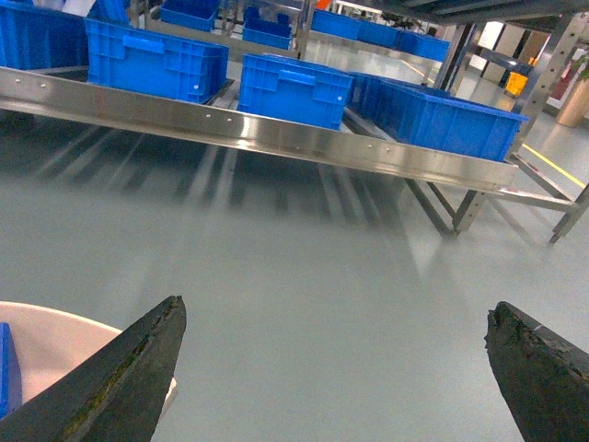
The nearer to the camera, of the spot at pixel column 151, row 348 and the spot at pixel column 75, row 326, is the spot at pixel column 151, row 348.
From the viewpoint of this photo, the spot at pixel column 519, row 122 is 113.2 centimetres away.
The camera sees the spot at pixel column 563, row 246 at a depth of 159.2 centimetres.
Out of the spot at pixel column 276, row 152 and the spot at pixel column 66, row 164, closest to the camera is the spot at pixel column 276, row 152.
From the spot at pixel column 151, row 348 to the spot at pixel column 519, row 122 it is 131.8 centimetres.
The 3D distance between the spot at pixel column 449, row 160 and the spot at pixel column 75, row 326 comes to 111.0 centimetres.
